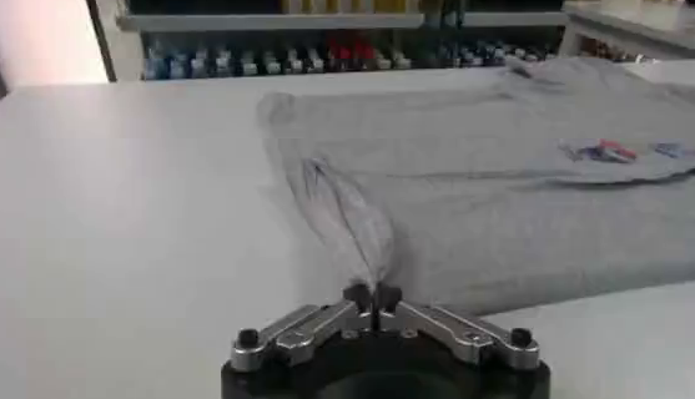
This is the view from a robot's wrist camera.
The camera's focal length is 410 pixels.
Q: Measure how far the surface at (33, 222) and the shirt at (508, 197) are from each other. In centimetres, please.
A: 31.1 cm
Q: Find the real distance, not the image one, between the surface at (121, 273) and the surface at (162, 299). In centimetres, please.
A: 3.2 cm
Q: How far do you reckon the surface at (685, 292) is from the surface at (686, 397) (centimetres)?
A: 7.5 cm
Q: Tell me the distance from the viewpoint to the shirt at (508, 197). In centimetres, please.
A: 29.9 cm
Q: Give me the depth of the surface at (121, 273). In centimetres, please.
A: 21.7 cm
Q: How far does the surface at (473, 137) lie from the point of view of this shot (centimetres)?
A: 37.7 cm
